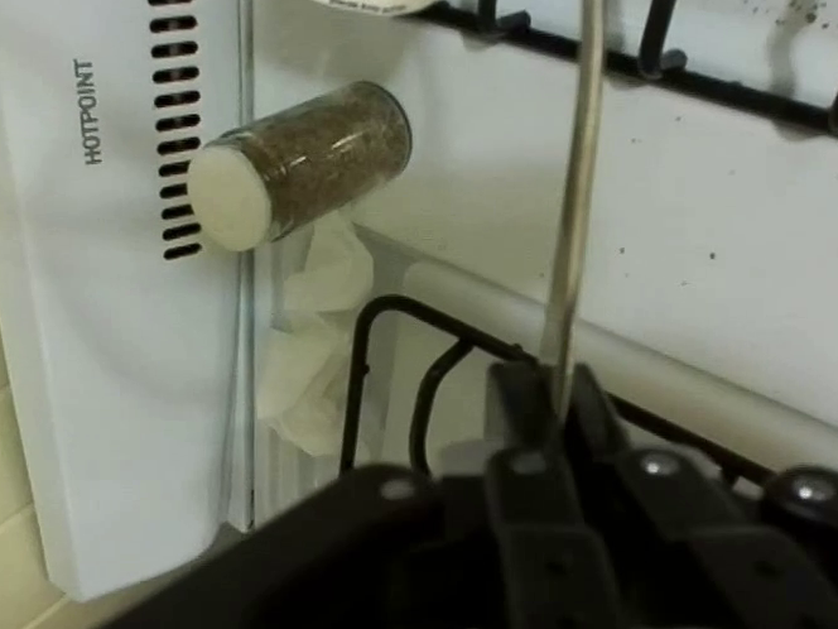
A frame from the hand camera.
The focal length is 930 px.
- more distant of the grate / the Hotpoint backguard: the Hotpoint backguard
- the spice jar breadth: 41 mm
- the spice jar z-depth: 331 mm
